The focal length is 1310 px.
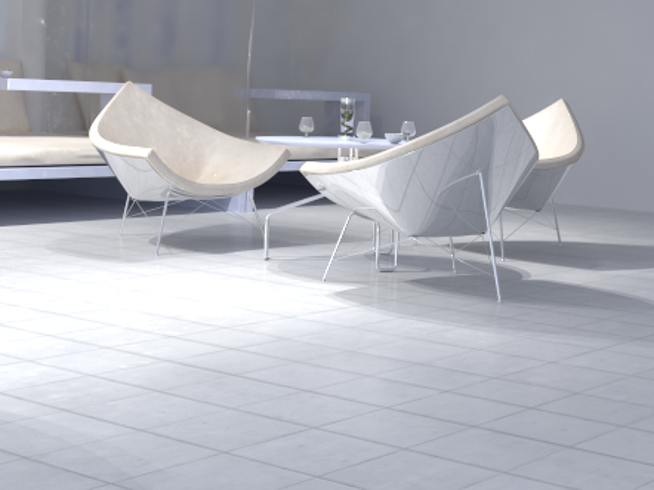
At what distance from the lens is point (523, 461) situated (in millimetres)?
2711

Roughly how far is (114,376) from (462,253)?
3.07m

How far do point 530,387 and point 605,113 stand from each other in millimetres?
6123

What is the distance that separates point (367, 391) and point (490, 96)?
267 inches

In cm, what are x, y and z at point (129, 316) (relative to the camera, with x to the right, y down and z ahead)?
(-63, 22, 431)

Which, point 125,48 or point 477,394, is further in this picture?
point 125,48

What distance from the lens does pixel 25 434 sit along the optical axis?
2.86 metres

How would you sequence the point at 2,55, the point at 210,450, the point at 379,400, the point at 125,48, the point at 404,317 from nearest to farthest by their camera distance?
the point at 210,450 < the point at 379,400 < the point at 404,317 < the point at 125,48 < the point at 2,55

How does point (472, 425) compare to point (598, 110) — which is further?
point (598, 110)

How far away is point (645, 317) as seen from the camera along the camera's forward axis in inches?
179

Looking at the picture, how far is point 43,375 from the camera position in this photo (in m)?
3.42

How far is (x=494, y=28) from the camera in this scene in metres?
9.77

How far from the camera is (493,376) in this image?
11.5 feet

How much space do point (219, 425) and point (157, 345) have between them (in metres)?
0.92

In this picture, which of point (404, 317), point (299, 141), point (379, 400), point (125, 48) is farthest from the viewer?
point (125, 48)

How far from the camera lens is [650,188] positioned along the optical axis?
9018mm

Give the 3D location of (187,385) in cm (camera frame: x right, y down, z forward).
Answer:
(-34, 35, 334)

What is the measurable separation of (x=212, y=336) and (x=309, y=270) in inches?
61.4

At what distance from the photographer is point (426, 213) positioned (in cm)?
490

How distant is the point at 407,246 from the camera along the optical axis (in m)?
6.48

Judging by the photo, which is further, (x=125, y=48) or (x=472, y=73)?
(x=472, y=73)

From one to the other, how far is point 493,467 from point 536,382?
0.82 meters

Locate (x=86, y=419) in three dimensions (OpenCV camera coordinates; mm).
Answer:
(-525, 381, 2989)
